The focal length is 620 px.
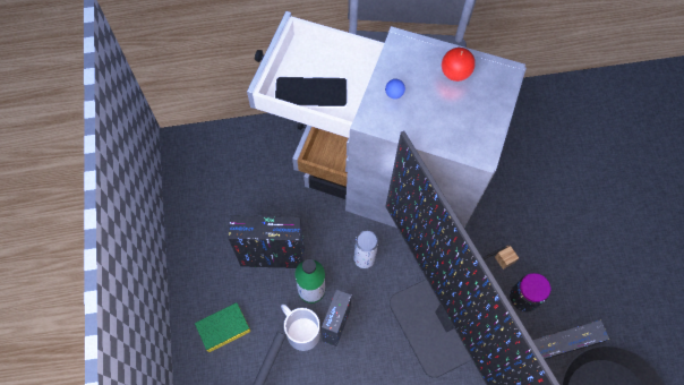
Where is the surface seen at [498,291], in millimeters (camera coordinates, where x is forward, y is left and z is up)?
(1040, -262, -166)

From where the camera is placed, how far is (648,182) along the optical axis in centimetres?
166.3

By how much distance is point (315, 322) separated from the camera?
1.465 metres

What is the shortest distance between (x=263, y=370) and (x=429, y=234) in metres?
0.462

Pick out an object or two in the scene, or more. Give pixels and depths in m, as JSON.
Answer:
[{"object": "monitor", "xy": [466, 305], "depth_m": 1.223}, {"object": "box", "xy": [336, 317], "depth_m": 1.339}, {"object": "phone", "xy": [313, 92], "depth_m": 1.353}, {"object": "jar", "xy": [530, 292], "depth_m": 1.433}]

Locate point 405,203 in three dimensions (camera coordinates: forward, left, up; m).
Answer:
(1.317, -0.135, -0.023)

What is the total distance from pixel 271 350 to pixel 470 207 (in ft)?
1.749

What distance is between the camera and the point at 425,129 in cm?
123.8

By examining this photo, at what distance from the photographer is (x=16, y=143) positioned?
258.4cm

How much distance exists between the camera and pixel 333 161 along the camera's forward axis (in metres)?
1.565

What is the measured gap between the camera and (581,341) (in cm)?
144.8

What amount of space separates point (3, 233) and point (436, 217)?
1971 mm

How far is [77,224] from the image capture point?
243.4 cm

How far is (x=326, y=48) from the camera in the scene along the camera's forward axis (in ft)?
4.635

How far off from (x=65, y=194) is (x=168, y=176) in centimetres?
107.2
